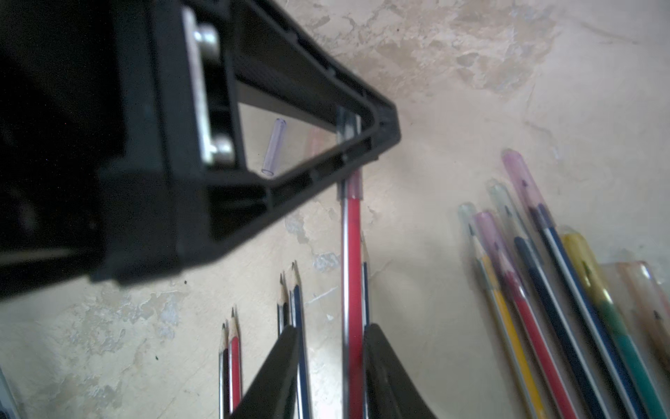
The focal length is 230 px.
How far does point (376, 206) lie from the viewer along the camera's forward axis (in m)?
0.170

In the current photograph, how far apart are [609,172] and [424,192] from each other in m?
0.103

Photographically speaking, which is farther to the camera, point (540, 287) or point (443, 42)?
point (443, 42)

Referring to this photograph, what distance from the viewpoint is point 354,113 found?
91mm

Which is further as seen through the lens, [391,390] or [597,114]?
[597,114]

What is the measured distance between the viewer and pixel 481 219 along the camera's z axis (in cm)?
14.6

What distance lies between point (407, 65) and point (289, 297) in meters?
0.194

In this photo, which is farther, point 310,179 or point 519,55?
point 519,55

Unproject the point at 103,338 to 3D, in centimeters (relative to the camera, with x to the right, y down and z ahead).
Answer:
(-19.5, 10.4, 20.1)

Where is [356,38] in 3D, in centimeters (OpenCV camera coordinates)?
(2.4, -14.6, 21.7)

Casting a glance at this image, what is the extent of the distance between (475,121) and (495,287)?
0.106 metres

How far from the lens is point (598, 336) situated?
0.380 ft

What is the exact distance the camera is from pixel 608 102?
14.9 cm

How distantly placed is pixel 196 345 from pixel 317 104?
0.608 feet

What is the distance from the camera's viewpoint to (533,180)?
14.4 centimetres

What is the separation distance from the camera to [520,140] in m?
0.157

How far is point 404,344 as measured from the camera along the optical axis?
142 mm
